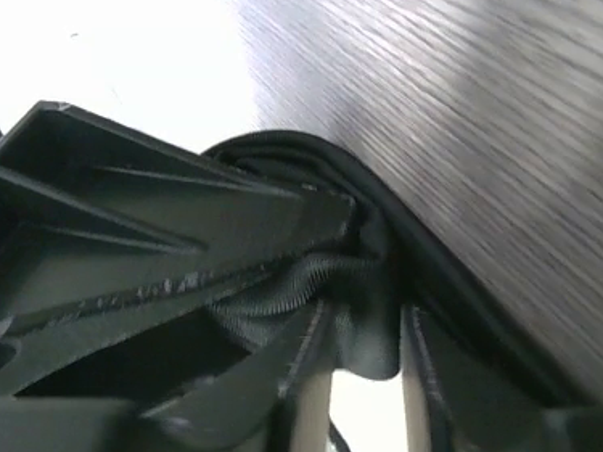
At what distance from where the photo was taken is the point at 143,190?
15.8 centimetres

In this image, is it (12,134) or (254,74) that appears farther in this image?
(254,74)

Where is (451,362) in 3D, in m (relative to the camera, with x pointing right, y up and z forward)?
(0.024, -0.022, 0.098)

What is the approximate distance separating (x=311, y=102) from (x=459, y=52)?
72 mm

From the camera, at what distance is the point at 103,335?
134 mm

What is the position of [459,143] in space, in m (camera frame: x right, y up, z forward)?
(0.028, 0.015, 0.110)

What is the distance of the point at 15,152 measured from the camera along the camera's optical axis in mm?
153

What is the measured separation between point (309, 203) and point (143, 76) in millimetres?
291

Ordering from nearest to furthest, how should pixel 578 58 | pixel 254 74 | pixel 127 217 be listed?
1. pixel 578 58
2. pixel 127 217
3. pixel 254 74

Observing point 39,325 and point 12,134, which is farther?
point 12,134

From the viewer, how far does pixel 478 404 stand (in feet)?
0.26

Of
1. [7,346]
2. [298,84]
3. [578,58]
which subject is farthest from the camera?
[298,84]

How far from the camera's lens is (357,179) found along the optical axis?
0.490ft

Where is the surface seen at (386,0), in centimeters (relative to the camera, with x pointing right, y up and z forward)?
(1.5, 4.0, 11.2)

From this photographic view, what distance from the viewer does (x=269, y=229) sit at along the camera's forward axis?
14.5 centimetres

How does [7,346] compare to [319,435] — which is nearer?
[319,435]

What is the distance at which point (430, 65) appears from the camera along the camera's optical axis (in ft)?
0.35

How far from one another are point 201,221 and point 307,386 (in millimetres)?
66

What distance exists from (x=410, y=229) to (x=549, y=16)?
0.06 metres

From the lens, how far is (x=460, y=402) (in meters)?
0.08

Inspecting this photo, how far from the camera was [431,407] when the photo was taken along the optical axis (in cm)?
8.1

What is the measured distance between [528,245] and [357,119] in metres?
0.06
